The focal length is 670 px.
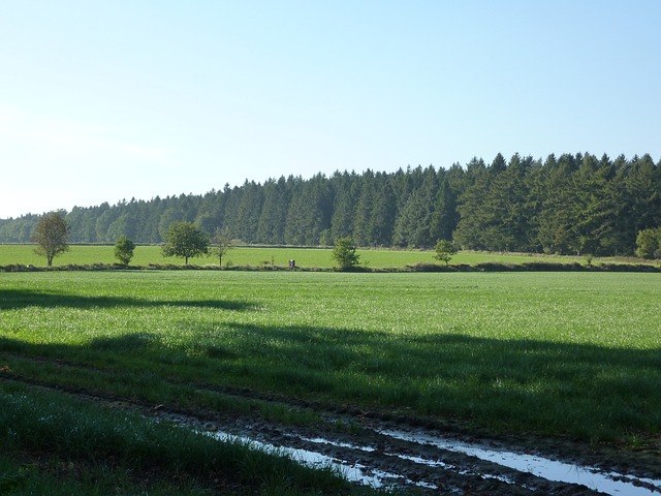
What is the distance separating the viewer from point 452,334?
20.6 m

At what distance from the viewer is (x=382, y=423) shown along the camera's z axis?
35.1ft

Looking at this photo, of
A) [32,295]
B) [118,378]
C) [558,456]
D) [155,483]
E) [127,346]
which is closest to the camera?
[155,483]

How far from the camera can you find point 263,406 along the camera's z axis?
11.3 m

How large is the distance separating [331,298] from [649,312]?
1654 cm

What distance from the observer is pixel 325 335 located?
65.3ft

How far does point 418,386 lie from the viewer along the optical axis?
500 inches

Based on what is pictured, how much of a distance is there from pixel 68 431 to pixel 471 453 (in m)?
5.29

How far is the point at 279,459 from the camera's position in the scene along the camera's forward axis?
303 inches

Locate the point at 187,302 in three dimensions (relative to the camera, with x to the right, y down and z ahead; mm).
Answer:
(-7162, 2715, 33656)

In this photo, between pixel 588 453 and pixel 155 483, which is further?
pixel 588 453

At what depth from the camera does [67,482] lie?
7008 mm

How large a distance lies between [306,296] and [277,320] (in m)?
16.3

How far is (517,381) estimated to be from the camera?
1341 centimetres

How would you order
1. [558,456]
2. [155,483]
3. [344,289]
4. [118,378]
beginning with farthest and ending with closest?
[344,289] → [118,378] → [558,456] → [155,483]

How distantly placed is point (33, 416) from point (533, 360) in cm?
1098

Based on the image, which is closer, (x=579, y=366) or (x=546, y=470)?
(x=546, y=470)

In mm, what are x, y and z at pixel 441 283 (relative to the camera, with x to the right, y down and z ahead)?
(10039, 3222, 60781)

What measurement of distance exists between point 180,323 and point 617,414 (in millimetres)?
14901

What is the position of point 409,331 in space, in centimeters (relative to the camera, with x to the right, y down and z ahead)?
(252, 265, 2145)

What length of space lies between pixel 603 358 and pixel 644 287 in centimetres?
4672

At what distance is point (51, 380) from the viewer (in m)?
13.3

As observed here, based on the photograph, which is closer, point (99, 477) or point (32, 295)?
point (99, 477)
